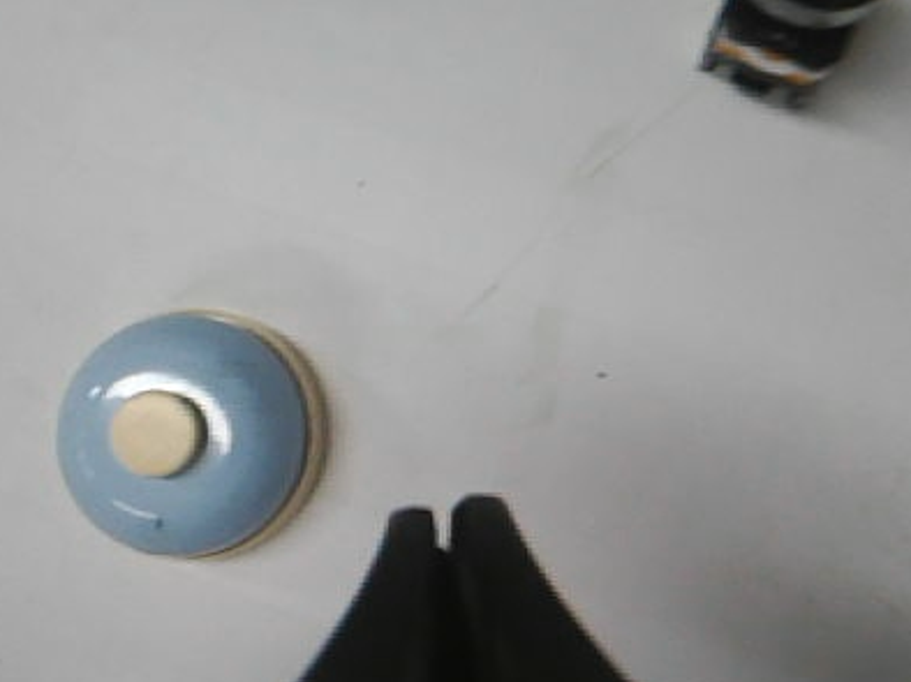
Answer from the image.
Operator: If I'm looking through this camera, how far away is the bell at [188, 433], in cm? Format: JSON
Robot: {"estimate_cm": 25.7}
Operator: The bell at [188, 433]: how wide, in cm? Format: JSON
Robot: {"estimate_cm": 6.4}
